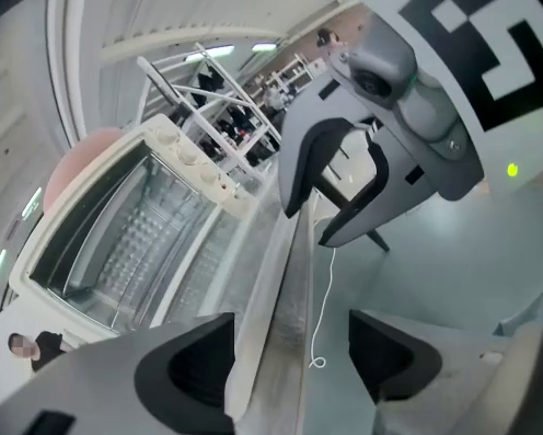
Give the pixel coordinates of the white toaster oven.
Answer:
[122,242]

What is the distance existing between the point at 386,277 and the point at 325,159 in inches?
31.14

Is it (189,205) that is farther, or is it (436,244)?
(436,244)

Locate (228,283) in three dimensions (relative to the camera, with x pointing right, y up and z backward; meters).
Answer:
(-0.055, -0.081, -0.195)

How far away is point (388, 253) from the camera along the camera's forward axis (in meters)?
0.715

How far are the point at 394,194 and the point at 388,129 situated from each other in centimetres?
4.5

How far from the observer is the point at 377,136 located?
0.093 m

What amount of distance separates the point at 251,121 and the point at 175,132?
4.841ft

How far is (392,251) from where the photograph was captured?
2.314 feet

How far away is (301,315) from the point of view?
0.109 meters

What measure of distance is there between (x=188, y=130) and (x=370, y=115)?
135.3cm

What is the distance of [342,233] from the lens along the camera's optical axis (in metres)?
0.127

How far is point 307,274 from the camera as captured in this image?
0.431 feet

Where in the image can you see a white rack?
[208,100]

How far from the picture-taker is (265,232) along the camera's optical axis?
217 millimetres

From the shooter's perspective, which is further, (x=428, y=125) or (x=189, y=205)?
(x=189, y=205)

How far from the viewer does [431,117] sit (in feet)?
0.196

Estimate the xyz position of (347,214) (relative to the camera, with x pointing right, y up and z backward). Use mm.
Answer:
(60, 3, -122)

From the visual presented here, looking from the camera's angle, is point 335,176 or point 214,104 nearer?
point 214,104
